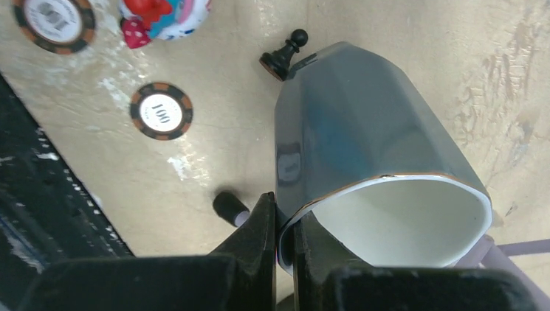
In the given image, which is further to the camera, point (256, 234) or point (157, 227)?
point (157, 227)

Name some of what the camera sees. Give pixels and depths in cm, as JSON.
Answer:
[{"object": "mug", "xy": [369, 143], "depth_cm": 10.7}, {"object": "table", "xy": [486, 62], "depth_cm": 22.8}]

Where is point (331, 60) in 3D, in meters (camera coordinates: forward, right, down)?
(0.151, 0.027, -0.045)

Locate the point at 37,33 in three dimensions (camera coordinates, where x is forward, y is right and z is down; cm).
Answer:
(18.5, -13.4, -6.9)

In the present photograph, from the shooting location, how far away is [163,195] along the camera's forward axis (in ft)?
0.813

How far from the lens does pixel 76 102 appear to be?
0.208 m

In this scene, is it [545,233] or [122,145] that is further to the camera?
[545,233]

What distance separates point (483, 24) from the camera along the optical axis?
215 millimetres

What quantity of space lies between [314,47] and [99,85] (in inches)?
5.46

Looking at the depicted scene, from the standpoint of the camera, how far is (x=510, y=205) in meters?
0.302

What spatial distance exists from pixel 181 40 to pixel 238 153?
86mm

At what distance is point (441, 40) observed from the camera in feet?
0.713

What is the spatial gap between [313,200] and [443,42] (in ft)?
0.596

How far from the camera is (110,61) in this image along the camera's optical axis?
199 millimetres

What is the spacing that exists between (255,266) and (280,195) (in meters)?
0.052

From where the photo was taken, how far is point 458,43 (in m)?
0.219

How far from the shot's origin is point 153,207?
25.2 cm
